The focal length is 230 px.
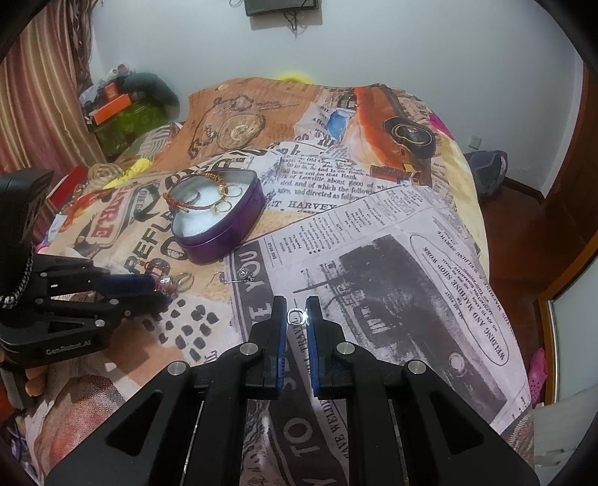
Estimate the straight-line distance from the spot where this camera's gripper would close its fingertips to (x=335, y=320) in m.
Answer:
0.034

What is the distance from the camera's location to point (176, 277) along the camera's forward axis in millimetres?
188

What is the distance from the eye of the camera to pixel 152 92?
112.0 cm

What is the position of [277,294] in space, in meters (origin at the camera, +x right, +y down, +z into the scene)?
(-0.010, 0.034, 0.164)

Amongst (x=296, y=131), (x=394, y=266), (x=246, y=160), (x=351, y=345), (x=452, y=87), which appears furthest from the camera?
(x=452, y=87)

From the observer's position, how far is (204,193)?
22.8cm

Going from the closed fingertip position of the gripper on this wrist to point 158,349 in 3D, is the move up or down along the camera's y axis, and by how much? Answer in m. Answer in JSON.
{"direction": "down", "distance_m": 0.038}

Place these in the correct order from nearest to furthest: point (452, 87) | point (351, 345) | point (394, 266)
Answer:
1. point (351, 345)
2. point (394, 266)
3. point (452, 87)

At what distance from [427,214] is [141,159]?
768 millimetres

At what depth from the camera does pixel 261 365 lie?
0.071m

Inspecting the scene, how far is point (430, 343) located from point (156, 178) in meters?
0.553

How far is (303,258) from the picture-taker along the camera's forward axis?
7.29 inches

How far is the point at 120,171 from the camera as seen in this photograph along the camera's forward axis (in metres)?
0.774

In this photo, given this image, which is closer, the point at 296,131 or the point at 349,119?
the point at 296,131

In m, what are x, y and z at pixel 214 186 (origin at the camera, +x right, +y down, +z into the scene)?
(-0.082, -0.065, 0.232)

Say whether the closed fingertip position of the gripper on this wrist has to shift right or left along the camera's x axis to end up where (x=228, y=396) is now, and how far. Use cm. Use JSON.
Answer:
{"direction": "left", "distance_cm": 1.9}

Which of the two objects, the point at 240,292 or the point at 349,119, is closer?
the point at 240,292

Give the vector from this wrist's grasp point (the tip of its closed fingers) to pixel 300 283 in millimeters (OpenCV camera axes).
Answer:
(5, -10, 40)

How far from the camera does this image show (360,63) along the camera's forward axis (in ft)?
3.102

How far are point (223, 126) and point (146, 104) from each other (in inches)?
50.63

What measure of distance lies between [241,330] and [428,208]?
0.682 ft

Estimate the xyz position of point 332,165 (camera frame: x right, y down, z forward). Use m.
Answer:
(0.050, -0.101, 0.269)

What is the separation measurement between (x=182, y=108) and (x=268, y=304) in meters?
1.844

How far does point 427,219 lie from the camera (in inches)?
7.72

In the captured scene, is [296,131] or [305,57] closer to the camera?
[296,131]

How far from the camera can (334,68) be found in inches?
39.73

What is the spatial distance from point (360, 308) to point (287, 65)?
143.8cm
